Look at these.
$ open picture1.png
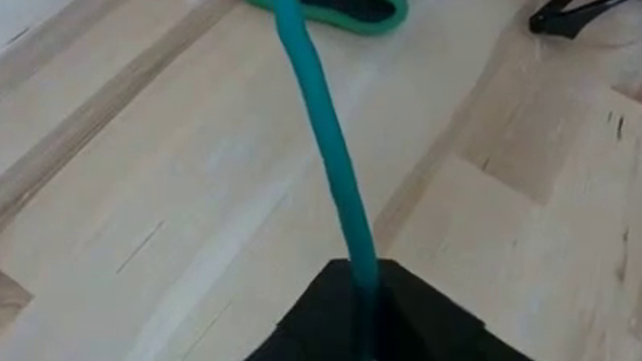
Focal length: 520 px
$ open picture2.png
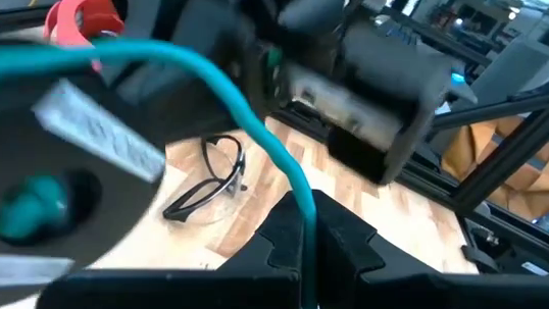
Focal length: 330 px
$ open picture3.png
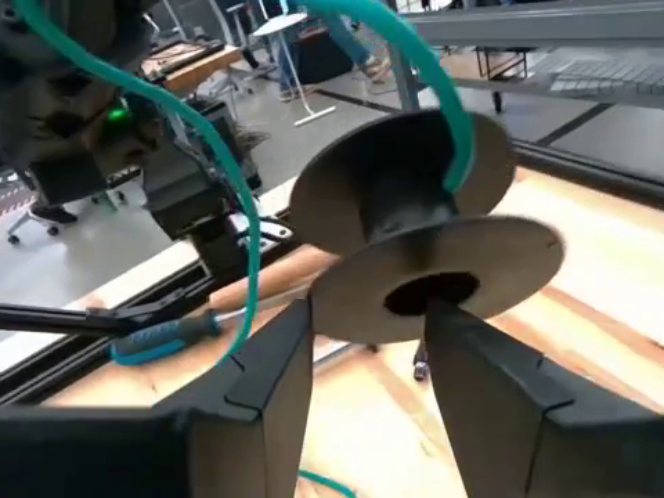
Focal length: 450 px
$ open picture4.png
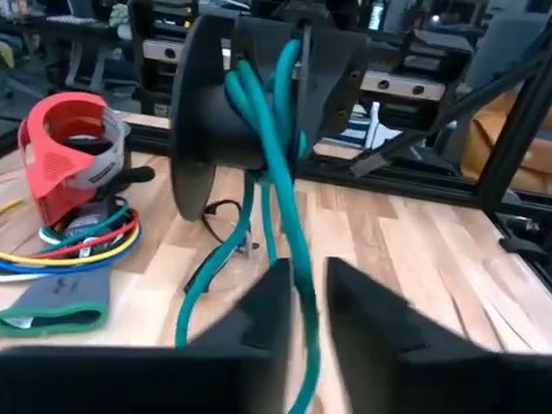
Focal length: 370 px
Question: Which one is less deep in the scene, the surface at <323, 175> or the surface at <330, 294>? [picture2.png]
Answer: Of the surface at <323, 175> and the surface at <330, 294>, the shallower in depth is the surface at <330, 294>.

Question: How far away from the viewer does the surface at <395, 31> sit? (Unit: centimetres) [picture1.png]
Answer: The surface at <395, 31> appears at a camera distance of 25.1 centimetres.

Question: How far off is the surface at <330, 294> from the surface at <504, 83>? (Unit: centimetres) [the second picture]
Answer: Taking depth into account, the surface at <504, 83> and the surface at <330, 294> are 160.8 centimetres apart.

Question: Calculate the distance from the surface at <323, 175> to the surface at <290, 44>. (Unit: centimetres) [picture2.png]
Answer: The vector from the surface at <323, 175> to the surface at <290, 44> has a length of 38.2 centimetres.

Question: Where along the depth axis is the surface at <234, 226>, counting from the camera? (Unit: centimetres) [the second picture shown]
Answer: As far as I can tell, the surface at <234, 226> is 33.9 centimetres from the camera.

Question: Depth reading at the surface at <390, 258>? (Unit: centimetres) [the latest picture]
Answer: The surface at <390, 258> sits 45.0 centimetres from the camera.

